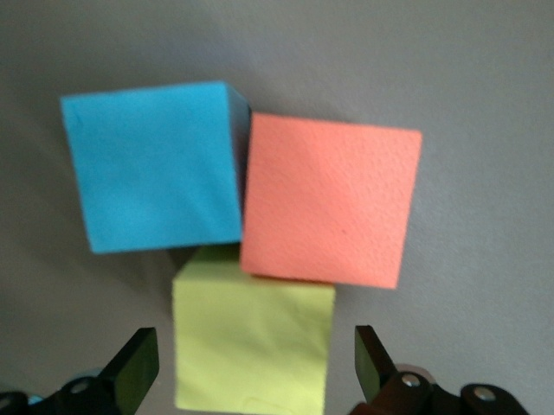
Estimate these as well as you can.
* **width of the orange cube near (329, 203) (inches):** 2.3
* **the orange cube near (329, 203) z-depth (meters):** 0.120
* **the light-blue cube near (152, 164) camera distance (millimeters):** 120
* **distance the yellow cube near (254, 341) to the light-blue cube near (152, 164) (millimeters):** 80
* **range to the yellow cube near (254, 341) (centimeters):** 13.6
